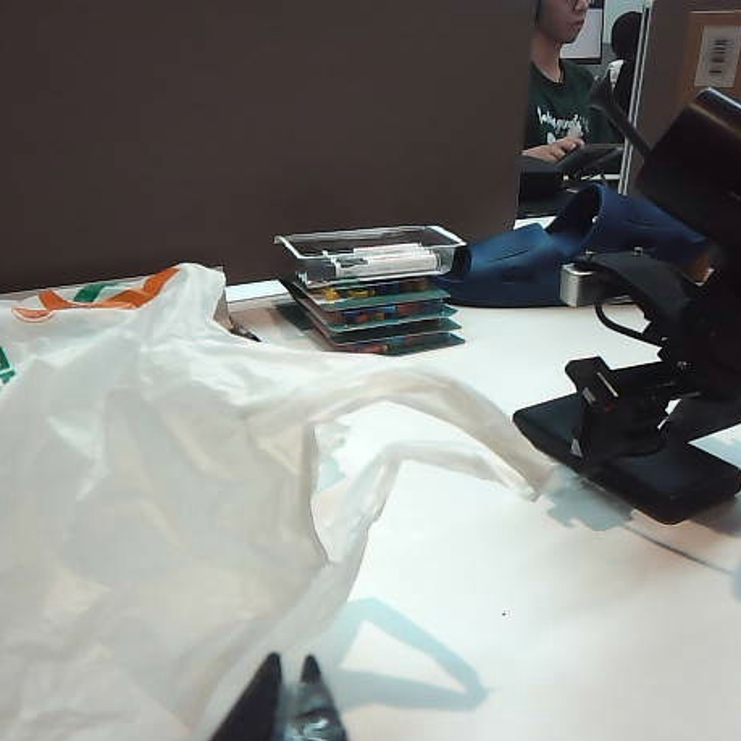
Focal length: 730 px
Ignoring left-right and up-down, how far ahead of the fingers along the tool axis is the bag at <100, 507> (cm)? 13.9 cm
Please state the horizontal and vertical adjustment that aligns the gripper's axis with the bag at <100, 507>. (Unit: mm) left by 83 mm, then down by 81 mm
